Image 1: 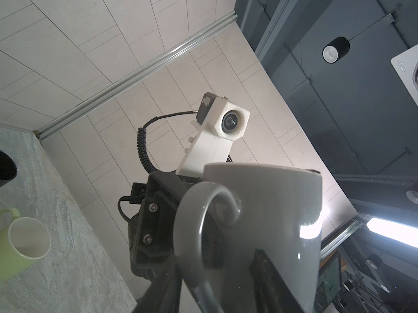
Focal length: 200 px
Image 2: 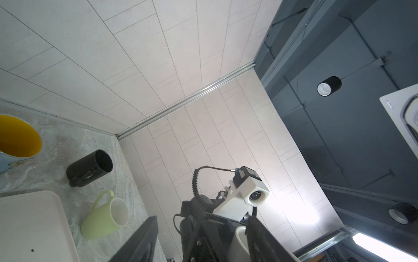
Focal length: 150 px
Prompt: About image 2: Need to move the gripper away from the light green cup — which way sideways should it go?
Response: right

